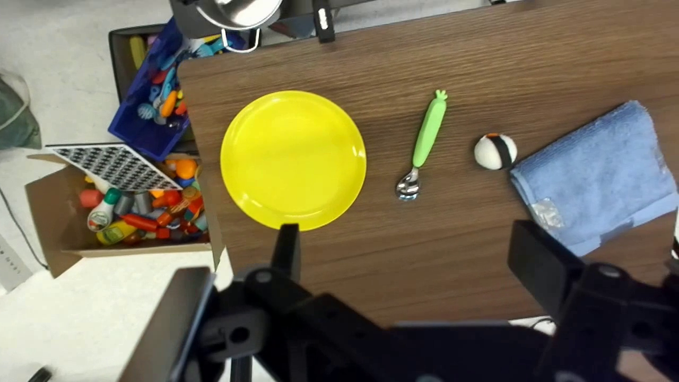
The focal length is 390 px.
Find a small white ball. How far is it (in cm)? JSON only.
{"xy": [496, 151], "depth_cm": 47.9}
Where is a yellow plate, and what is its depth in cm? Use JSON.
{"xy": [293, 158], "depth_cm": 51.4}
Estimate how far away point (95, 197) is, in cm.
117.7
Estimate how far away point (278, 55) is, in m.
0.47
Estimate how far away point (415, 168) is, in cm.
51.1
